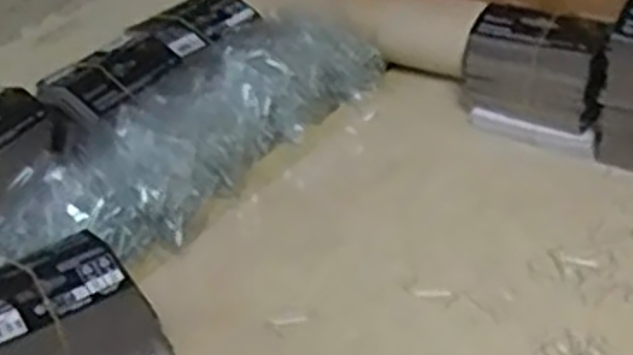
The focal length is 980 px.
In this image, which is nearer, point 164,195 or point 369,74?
point 164,195

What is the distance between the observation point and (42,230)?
652 mm

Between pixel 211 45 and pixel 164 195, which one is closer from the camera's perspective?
pixel 164 195

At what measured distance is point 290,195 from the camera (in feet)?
2.485

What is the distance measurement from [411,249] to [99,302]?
230 mm

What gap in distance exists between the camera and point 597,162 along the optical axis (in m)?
0.752

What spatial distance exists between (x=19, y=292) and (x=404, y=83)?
410 millimetres

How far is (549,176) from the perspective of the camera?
29.19 inches

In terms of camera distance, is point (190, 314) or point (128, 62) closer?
point (190, 314)

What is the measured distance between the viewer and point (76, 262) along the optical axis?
0.572 metres

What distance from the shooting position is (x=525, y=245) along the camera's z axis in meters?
0.682

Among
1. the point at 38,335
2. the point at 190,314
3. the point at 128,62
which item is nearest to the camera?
the point at 38,335

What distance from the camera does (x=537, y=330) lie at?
24.31 inches

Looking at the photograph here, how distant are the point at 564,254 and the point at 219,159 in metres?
0.251

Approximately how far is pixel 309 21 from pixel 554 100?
0.216 metres

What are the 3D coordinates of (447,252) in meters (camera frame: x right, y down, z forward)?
(0.089, 0.051, 0.683)

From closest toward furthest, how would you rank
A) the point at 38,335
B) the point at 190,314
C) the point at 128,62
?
the point at 38,335, the point at 190,314, the point at 128,62

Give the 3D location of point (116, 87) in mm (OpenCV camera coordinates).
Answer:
(-157, -71, 760)

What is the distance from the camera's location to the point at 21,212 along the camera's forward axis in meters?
0.676

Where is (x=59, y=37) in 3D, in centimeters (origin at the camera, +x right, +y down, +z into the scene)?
(-26.8, -14.7, 100.3)

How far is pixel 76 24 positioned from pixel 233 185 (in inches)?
14.51

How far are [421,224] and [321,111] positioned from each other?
0.164m

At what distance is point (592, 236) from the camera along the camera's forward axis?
2.260ft
